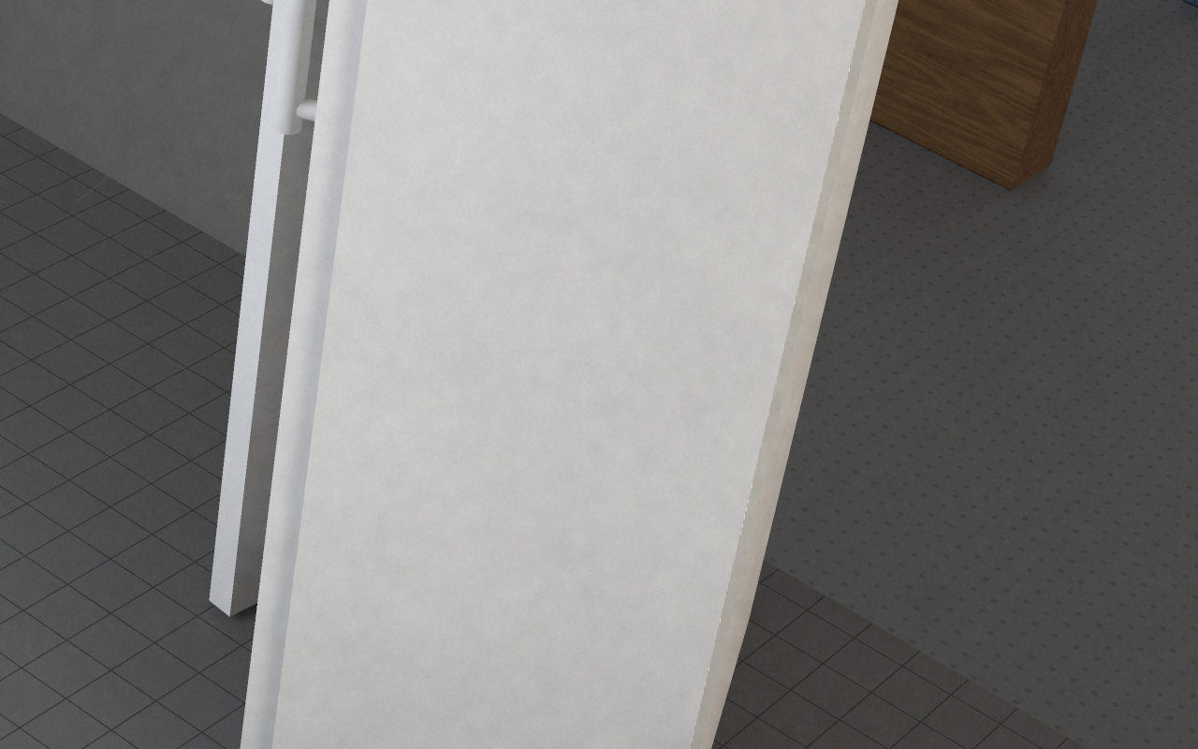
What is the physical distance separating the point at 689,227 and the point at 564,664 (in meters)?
0.199

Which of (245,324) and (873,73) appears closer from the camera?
(873,73)

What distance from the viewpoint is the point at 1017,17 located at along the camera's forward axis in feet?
10.892

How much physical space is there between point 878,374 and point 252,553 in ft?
5.952

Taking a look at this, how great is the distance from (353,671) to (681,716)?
0.128 meters

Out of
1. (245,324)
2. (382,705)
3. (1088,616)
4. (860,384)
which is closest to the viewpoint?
(382,705)

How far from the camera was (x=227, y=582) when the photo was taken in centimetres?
131.0

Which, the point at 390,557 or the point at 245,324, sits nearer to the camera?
the point at 390,557

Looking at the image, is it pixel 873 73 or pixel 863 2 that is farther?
pixel 873 73

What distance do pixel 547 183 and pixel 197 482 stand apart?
44.4 cm

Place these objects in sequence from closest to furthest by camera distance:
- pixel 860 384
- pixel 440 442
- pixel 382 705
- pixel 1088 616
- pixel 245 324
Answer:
pixel 440 442 < pixel 382 705 < pixel 245 324 < pixel 1088 616 < pixel 860 384

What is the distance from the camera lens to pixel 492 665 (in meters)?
1.122

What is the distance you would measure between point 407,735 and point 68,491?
29.6 centimetres

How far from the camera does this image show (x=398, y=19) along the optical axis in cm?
98.3

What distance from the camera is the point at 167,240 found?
1561mm

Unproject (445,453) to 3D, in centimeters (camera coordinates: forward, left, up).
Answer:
(107.4, 5.6, -2.9)

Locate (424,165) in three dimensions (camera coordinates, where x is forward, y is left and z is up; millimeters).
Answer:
(1011, 59, 71)

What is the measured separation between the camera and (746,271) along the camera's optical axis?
1.005 meters

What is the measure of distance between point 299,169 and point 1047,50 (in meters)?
2.223

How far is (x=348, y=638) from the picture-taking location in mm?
1131

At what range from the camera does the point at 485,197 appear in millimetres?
1012

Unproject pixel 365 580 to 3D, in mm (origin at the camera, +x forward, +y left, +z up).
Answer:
(1114, 87, -77)

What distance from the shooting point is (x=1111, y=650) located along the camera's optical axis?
9.023 ft
